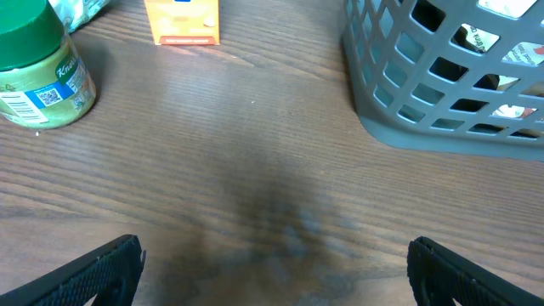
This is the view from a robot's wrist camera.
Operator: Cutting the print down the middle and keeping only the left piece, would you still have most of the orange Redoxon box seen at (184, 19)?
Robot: Yes.
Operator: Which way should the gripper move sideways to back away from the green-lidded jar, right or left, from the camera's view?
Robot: Right.
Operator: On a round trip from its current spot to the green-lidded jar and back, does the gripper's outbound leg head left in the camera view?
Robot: Yes.
